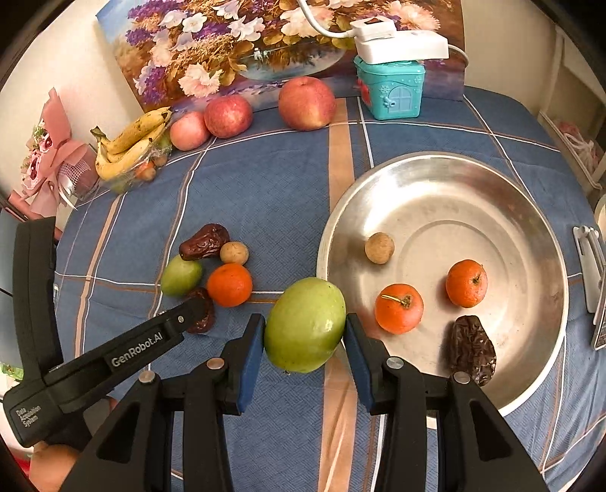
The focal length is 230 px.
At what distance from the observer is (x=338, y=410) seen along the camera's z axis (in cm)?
14.8

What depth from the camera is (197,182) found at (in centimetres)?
28.5

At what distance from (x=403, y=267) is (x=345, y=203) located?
71 millimetres

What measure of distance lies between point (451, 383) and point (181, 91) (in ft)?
1.624

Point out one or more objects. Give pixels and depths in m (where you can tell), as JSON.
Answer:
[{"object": "pink bouquet", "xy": [49, 159]}, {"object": "silver plate", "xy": [537, 235]}, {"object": "small brown fruit", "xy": [378, 248], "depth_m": 0.174}, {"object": "dark date", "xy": [472, 349], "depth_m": 0.120}, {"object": "flower painting", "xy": [235, 41]}, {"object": "green mango", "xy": [305, 324], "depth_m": 0.100}]

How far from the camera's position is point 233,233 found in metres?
0.234

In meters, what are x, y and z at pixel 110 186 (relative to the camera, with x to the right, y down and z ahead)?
(-0.382, -0.147, 0.330)

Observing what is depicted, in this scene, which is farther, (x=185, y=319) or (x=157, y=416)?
(x=185, y=319)

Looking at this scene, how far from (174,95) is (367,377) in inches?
19.01

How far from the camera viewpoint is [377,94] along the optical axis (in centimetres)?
22.3

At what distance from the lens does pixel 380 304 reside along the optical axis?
0.152 meters

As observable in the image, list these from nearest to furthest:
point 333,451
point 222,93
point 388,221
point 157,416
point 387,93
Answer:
point 157,416 < point 333,451 < point 388,221 < point 387,93 < point 222,93

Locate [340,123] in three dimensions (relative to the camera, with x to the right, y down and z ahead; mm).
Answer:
(50, -180, 267)

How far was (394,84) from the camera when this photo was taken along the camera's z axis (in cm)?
20.4

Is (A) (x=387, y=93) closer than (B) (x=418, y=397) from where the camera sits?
No

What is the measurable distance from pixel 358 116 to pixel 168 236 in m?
0.301

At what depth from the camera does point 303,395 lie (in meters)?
0.159

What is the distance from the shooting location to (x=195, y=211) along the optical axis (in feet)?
0.871
